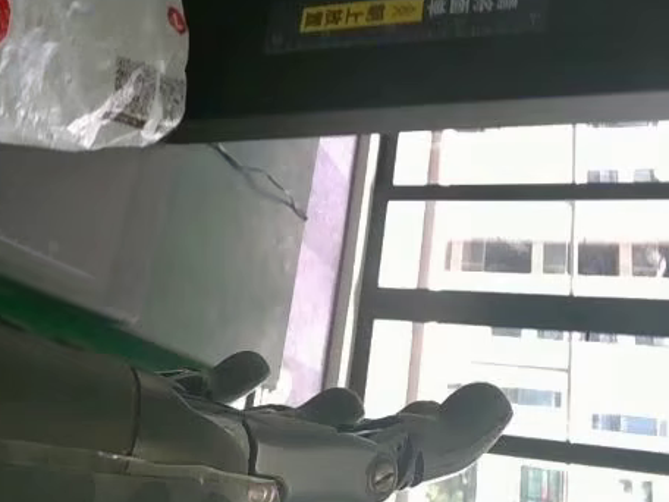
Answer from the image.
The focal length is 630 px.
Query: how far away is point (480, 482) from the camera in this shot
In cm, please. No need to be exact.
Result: The camera is 206 centimeters from point (480, 482).
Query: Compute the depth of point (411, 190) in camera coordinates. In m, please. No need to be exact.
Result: Around 2.51 meters.
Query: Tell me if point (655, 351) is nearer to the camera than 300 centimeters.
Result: Yes
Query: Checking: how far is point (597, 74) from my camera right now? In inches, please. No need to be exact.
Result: 14 inches.
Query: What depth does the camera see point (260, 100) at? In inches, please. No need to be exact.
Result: Point (260, 100) sits about 15 inches away.
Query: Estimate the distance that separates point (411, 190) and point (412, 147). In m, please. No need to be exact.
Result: Around 0.19 meters.
